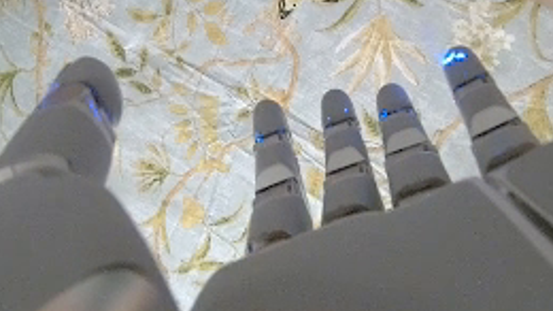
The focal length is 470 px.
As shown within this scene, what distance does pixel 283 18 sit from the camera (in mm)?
634

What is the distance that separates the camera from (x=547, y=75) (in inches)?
21.81

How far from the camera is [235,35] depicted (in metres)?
0.657

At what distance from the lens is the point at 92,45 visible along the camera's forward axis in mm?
724

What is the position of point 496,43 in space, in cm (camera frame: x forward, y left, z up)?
(56.5, -27.2, 12.8)

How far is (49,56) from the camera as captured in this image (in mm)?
748

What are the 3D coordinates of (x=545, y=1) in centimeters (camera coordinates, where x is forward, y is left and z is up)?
(52.3, -31.1, 16.4)

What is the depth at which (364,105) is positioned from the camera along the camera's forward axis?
617 mm

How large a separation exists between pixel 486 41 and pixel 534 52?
0.057 meters

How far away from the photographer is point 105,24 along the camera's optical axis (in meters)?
0.714

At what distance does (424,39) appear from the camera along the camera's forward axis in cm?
58.7

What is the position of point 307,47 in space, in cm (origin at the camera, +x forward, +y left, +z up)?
(63.0, -4.3, 13.6)

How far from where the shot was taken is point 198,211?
705mm
